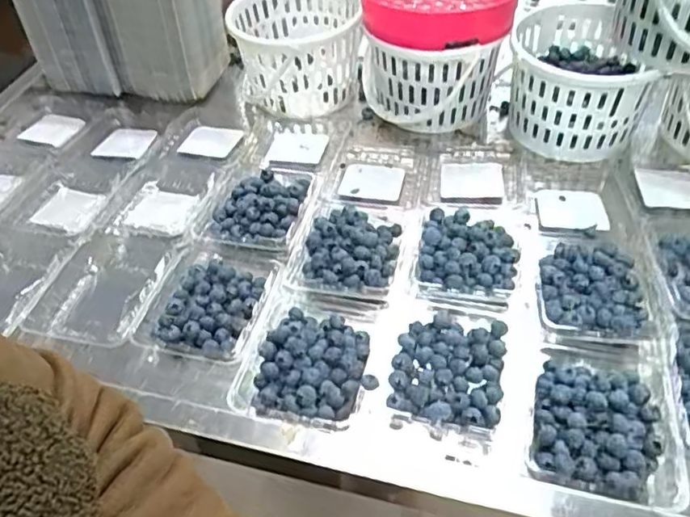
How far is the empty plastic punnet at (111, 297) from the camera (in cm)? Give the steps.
Edge pixels: (21, 328), (176, 241)
True size ≈ 18.3 cm
Size in pixels = √((176 - 21)² + (328 - 241)²) = 178 px
Focal length ≈ 590 px
Depth = focal length · true size / size in pixels = 590 · 18.3 / 178 = 60.7 cm
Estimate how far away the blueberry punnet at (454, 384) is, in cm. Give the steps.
Edge pixels: (454, 314), (454, 458)
True size ≈ 12.4 cm
Size in pixels = 458 - 314 = 144 px
Depth = focal length · true size / size in pixels = 590 · 12.4 / 144 = 50.8 cm
